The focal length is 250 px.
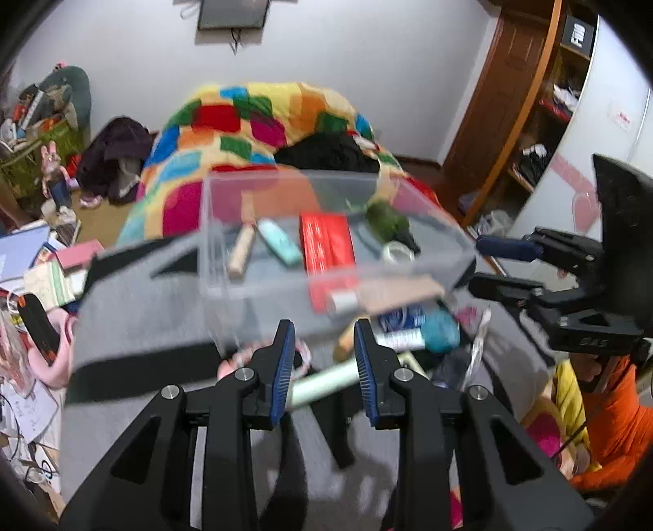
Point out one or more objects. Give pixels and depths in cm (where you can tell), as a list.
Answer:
- clear bin (327, 245)
- pale green tube (327, 379): 16.3 cm

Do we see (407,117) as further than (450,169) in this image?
No

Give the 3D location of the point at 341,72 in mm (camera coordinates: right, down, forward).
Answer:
(100, -1335, 1378)

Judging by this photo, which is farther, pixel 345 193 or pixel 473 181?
pixel 473 181

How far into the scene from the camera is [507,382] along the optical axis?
0.628ft

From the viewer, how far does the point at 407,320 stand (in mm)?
227

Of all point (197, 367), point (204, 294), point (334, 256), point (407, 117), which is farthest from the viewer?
point (407, 117)

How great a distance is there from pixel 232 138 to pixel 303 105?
0.30 meters

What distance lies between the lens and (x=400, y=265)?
18.1 cm

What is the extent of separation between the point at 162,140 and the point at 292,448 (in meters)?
0.80

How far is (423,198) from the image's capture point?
0.29 metres

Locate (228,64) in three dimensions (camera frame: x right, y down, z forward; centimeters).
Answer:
(-60.4, -122.0, 109.0)

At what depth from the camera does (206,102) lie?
0.61 meters

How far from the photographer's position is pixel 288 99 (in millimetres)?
730

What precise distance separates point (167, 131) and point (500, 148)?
2207mm

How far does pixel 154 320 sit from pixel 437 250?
0.31 metres

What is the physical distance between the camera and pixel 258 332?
17.6 cm

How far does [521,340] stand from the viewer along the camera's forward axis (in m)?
0.24
